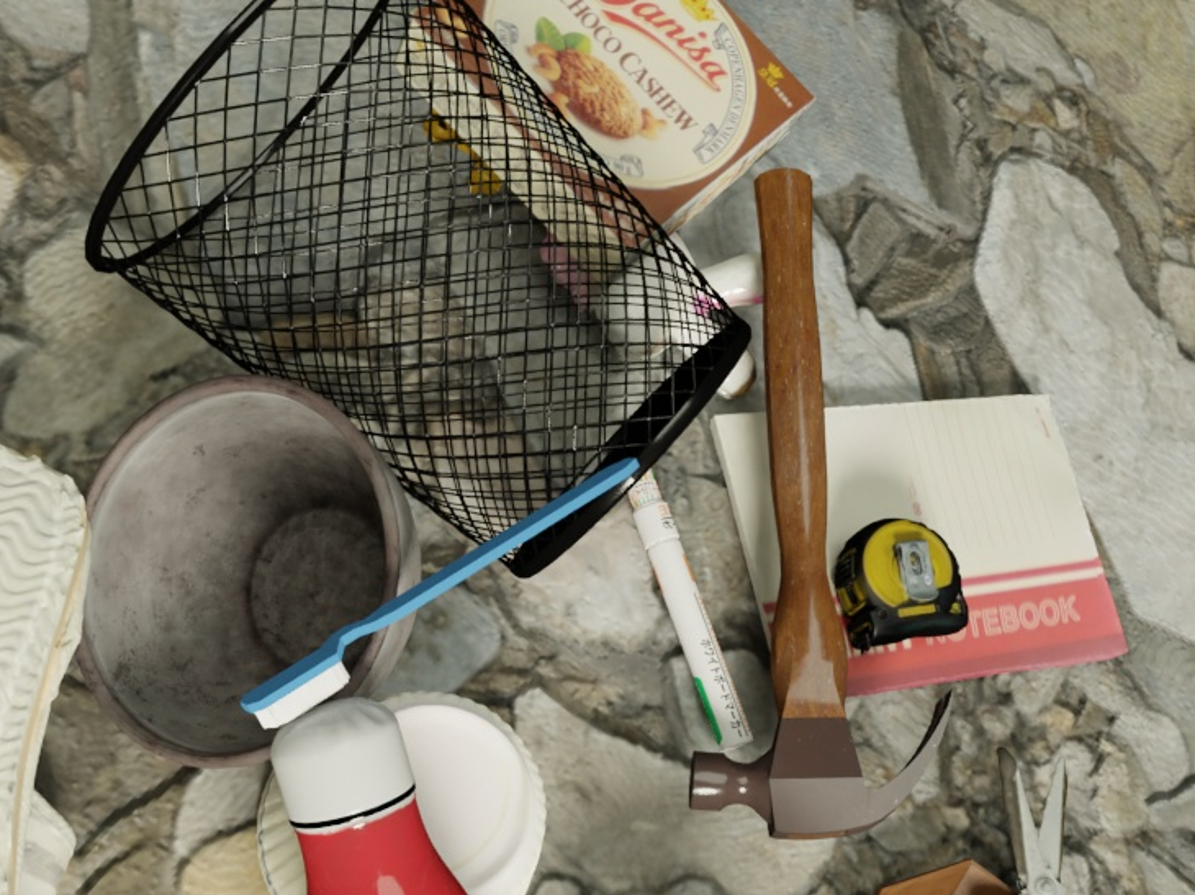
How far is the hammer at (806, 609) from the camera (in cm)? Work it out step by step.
Edge pixels: (798, 170), (726, 809)
True size parallel to the image plane: about 29.6 cm
Apparent size = sqrt((798 - 726)^2 + (809 - 170)^2) = 643 px
Focal length: about 1500 px
Distance = focal length * true size / apparent size = 1500 * 29.6 / 643 = 69.1 cm
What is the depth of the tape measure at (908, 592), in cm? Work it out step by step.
Edge pixels: (834, 593), (959, 569)
True size parallel to the image plane: about 6.1 cm
Apparent size = sqrt((959 - 834)^2 + (593 - 569)^2) = 127 px
Distance = focal length * true size / apparent size = 1500 * 6.1 / 127 = 72.0 cm
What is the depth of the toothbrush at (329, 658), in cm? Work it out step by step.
Edge pixels: (256, 719), (635, 458)
True size parallel to the image plane: about 16.1 cm
Apparent size = sqrt((635 - 256)^2 + (719 - 458)^2) = 460 px
Distance = focal length * true size / apparent size = 1500 * 16.1 / 460 = 52.5 cm
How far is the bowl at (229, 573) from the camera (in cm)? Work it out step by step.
Edge pixels: (244, 377), (244, 766)
True size parallel to the image plane: about 15.0 cm
Apparent size = 766 - 377 = 389 px
Distance = focal length * true size / apparent size = 1500 * 15.0 / 389 = 57.8 cm
